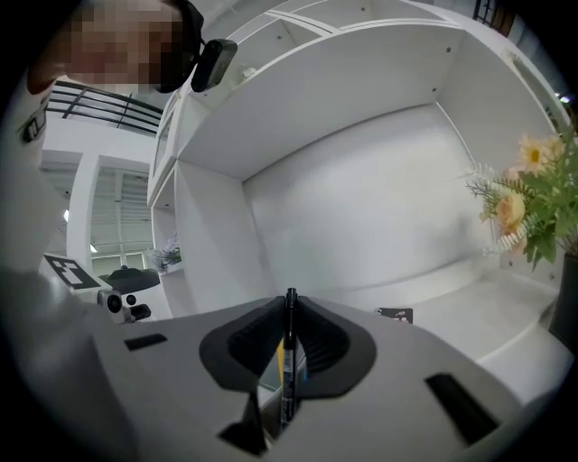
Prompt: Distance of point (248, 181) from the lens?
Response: Its depth is about 47.8 centimetres.

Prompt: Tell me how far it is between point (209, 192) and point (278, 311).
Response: It comes to 36.1 centimetres.

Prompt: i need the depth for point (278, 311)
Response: Point (278, 311) sits about 9.8 centimetres away.

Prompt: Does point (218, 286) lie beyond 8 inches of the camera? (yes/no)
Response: Yes.

